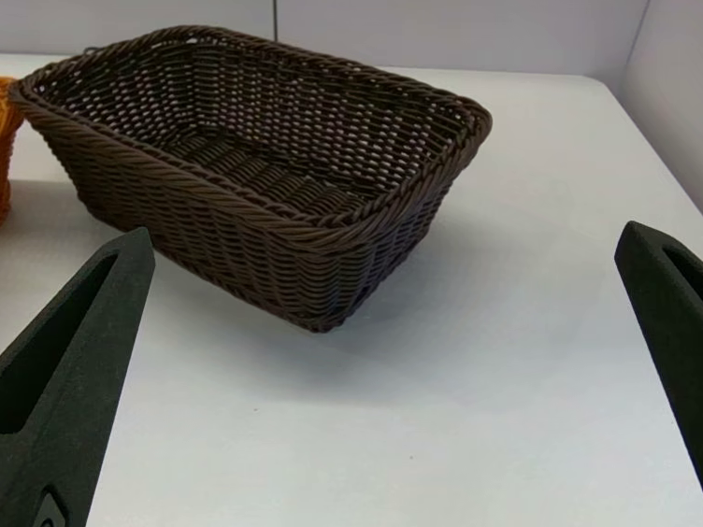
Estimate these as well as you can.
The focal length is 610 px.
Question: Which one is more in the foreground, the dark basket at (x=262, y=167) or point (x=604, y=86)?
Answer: The dark basket at (x=262, y=167).

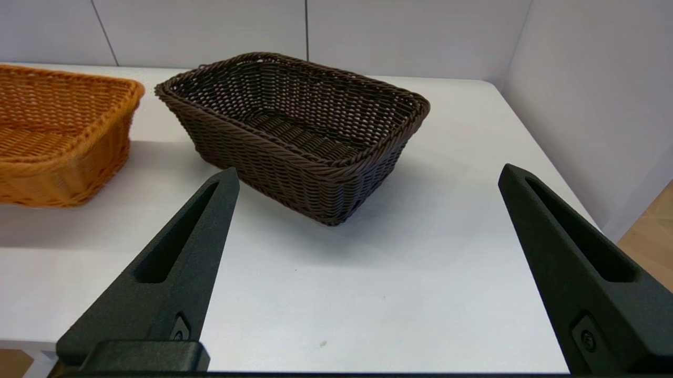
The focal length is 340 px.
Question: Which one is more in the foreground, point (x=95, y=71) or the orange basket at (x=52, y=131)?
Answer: The orange basket at (x=52, y=131).

